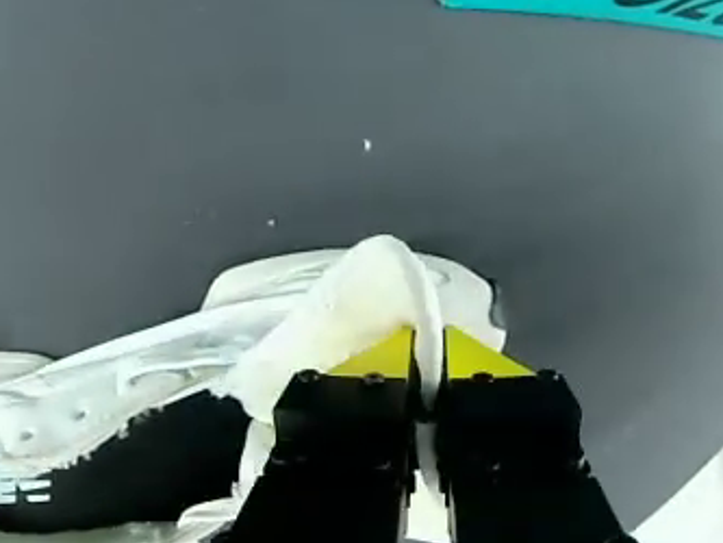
Operator: The surface at [519, 253] or the shoe at [103, 413], farther from camera?
Robot: The surface at [519, 253] lies farther out.
Operator: Estimate the depth separation of the surface at [708, 196] relative to the surface at [203, 66]. Answer in cm.
Robot: It's 9.8 centimetres deeper.
Operator: I'd like the distance from the camera to the surface at [671, 365]. Answer in cm.
Robot: 28.8 centimetres from the camera.
Operator: How far does the camera sit from the surface at [66, 140]? Answer in cm.
Robot: Approximately 17.9 centimetres.
